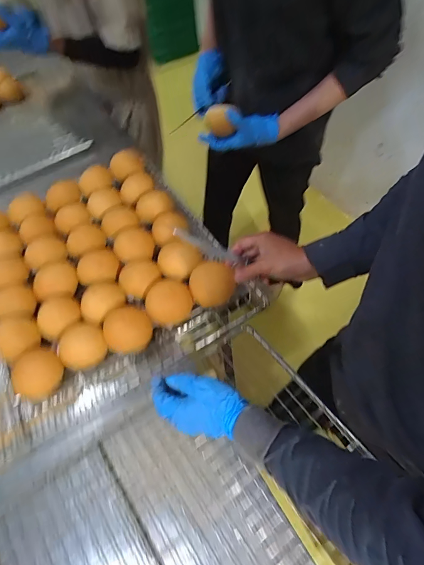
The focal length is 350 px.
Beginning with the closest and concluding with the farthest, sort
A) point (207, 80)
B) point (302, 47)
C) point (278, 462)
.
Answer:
point (278, 462) → point (302, 47) → point (207, 80)

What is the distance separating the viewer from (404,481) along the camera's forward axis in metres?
0.324

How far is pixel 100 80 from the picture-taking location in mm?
968

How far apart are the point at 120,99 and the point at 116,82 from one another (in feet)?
0.186

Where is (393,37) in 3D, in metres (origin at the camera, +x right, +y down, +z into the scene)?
(0.320, -0.432, 0.620)

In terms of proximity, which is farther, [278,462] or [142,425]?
[142,425]

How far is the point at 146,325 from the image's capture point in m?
0.576

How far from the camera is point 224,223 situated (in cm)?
132.7

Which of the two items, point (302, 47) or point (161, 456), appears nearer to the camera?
point (161, 456)

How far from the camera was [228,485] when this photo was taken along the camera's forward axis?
47.1cm

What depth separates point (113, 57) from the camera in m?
0.942

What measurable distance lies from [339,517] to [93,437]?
0.361 meters

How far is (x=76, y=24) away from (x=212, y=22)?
1.717ft

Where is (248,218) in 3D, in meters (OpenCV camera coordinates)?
(0.197, -0.347, 1.919)

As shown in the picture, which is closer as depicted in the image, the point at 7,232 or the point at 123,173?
the point at 7,232

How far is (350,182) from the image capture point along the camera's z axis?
58.23 inches

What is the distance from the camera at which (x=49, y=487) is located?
1.653ft

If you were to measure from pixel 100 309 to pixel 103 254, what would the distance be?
134mm

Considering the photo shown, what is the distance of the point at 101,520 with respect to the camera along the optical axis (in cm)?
47.2

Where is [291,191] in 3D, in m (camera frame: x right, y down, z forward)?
(0.247, -0.284, 1.097)

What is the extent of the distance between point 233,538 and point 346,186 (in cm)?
139.7

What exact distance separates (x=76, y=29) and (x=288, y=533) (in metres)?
1.170

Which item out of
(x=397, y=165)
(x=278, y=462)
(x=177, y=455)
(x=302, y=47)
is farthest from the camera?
(x=397, y=165)
